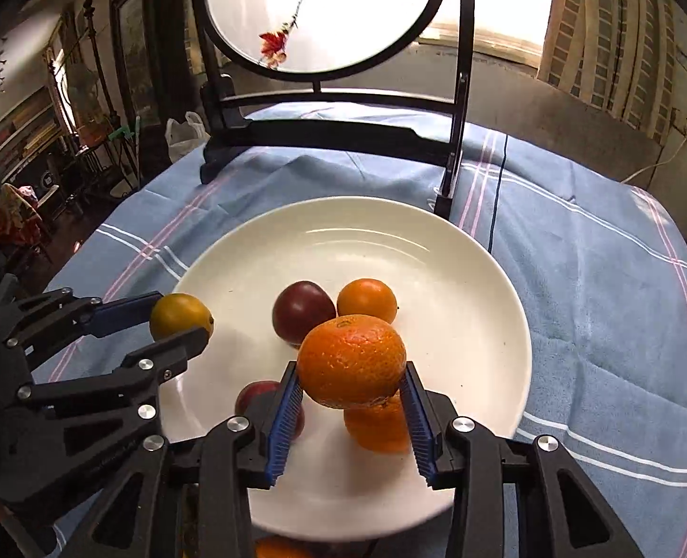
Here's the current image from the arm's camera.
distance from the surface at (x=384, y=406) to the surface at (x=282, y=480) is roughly 7.7 cm
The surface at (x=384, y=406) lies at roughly 12.9 cm from the camera.
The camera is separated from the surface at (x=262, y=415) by 7.9 cm.
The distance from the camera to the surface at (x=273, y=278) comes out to 23.9 cm.
